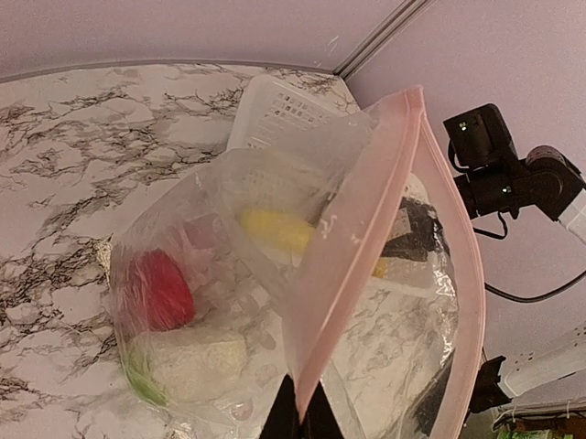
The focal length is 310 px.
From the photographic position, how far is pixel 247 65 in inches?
21.55

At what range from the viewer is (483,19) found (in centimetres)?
46.2

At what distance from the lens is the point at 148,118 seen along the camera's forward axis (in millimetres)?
389

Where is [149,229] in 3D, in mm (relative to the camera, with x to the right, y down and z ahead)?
(-171, 4, 328)

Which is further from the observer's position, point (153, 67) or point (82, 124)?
point (153, 67)

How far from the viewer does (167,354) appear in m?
0.208

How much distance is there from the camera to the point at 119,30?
351 millimetres

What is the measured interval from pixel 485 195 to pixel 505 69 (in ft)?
1.222

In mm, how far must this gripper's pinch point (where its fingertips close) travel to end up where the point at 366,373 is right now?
393

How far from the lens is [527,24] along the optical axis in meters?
0.398

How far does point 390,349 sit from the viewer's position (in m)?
0.468

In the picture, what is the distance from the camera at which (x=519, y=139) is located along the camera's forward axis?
19.25 inches

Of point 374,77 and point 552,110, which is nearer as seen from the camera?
point 552,110

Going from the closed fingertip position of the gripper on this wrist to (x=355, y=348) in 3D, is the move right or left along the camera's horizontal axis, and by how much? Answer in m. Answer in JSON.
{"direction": "right", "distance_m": 0.084}

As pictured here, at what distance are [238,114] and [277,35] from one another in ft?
1.011

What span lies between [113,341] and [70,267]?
9.3 cm

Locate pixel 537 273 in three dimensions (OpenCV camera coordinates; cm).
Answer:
(50.5, 10.0, 51.6)

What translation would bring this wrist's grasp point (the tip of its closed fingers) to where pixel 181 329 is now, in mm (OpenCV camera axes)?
(-98, 33, 142)

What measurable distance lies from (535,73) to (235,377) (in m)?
0.688

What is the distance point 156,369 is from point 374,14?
73.7 centimetres

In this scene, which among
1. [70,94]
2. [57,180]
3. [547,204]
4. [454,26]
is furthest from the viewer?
[454,26]

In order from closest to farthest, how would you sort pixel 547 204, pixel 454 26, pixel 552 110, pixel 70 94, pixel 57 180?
1. pixel 547 204
2. pixel 57 180
3. pixel 70 94
4. pixel 552 110
5. pixel 454 26

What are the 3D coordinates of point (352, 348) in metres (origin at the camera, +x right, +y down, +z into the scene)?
(0.079, 0.183, 0.431)

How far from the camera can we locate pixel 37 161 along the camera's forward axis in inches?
11.04

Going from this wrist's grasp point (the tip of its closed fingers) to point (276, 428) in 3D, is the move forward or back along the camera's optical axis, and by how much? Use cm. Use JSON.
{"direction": "back", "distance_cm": 3.0}

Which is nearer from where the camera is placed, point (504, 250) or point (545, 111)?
point (545, 111)

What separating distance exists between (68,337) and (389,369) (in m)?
0.457
